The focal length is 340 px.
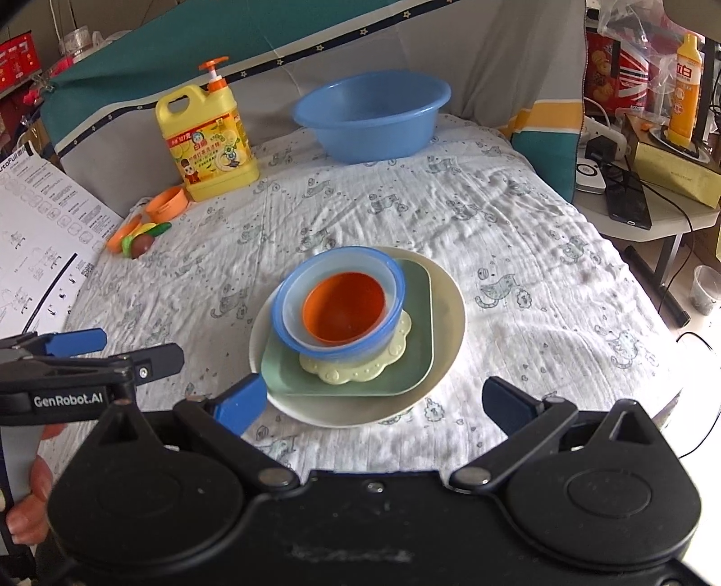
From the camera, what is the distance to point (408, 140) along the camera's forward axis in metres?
0.487

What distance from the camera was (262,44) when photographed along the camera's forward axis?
502 mm

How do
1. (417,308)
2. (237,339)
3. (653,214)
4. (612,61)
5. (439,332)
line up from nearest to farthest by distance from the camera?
1. (439,332)
2. (417,308)
3. (237,339)
4. (653,214)
5. (612,61)

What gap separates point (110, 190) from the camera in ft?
2.212

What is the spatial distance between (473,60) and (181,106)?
62.0 cm

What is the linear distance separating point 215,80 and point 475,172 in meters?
0.461

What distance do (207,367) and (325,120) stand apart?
20.15 inches

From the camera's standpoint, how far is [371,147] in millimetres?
484

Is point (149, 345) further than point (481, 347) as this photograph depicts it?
Yes

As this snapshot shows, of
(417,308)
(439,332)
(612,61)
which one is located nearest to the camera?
(439,332)

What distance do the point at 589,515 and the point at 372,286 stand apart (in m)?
0.230

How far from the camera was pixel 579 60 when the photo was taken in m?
0.353

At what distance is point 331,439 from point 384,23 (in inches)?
26.89

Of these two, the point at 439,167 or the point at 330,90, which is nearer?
the point at 439,167

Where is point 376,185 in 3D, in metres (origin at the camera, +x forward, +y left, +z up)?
(0.472, -0.003, 0.165)

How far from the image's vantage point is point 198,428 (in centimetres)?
7.0

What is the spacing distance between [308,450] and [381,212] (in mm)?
301

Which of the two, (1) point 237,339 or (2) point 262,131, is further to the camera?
(2) point 262,131

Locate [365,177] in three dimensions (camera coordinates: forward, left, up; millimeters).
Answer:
(497, 12, 186)

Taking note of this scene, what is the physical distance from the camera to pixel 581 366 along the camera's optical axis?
223 millimetres

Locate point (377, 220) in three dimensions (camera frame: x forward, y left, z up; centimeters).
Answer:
(40.7, -0.5, 9.5)

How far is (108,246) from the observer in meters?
0.525

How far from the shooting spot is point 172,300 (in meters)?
0.382
